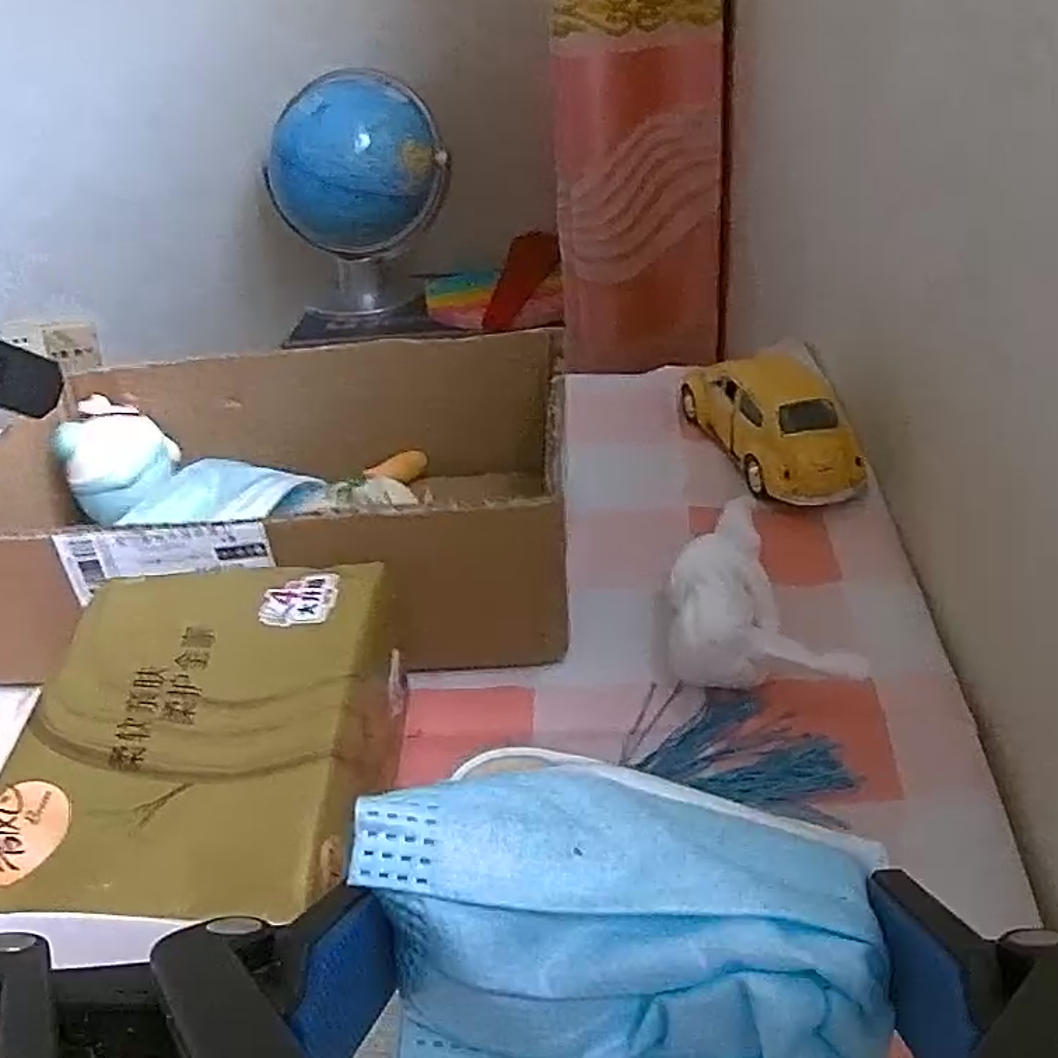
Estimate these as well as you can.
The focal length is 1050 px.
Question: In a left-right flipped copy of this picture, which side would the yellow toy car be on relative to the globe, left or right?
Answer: left

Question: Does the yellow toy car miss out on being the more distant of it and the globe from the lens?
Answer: yes

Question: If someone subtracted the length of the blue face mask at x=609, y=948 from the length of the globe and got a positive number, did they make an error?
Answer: no

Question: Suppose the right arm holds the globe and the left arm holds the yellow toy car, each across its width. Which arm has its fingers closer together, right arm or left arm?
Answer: left arm

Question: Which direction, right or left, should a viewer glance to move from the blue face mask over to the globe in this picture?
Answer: left

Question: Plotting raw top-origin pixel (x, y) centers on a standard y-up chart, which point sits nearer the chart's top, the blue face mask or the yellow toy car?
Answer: the blue face mask

